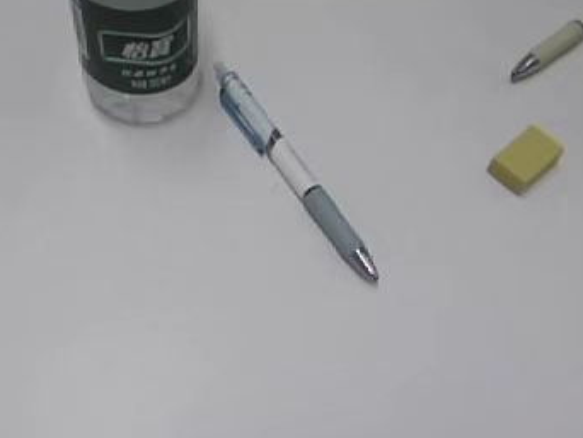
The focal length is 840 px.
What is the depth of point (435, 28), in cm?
47.0
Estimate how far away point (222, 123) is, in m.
0.429
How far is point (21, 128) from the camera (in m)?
0.419
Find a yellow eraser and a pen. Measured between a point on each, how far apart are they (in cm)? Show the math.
Yellow eraser: at (534, 150), depth ≈ 42.1 cm
Pen: at (242, 108), depth ≈ 42.5 cm
Difference in the image plane ≈ 14.8 cm
Depth difference = 42.5 - 42.1 = 0.4 cm
Distance = sqrt(difference in the image plane^2 + depth difference^2) = sqrt(14.8^2 + 0.4^2) = 14.8 cm
